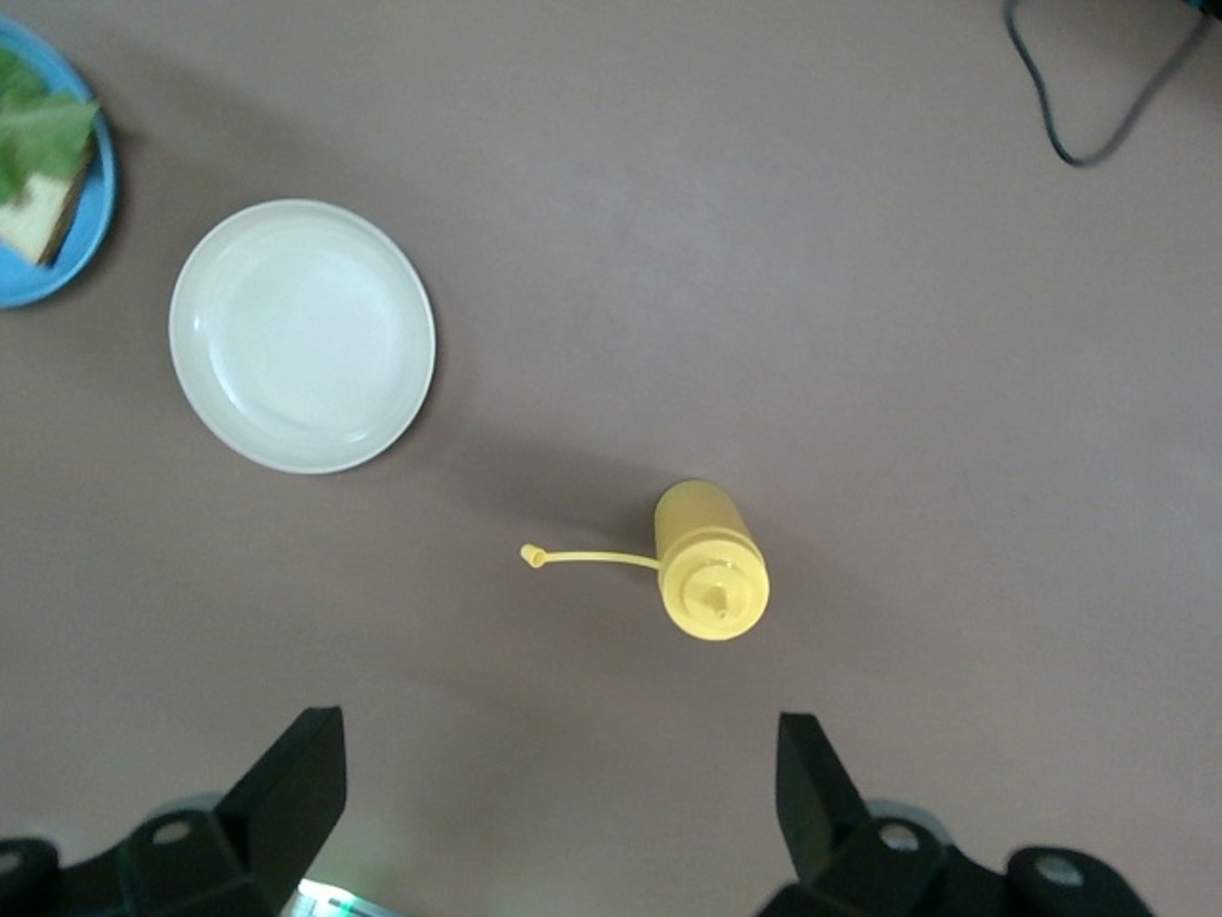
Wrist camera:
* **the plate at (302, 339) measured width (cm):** 19.9
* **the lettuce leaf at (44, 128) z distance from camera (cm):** 52.3
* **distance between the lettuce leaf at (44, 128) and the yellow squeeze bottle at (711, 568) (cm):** 55.9
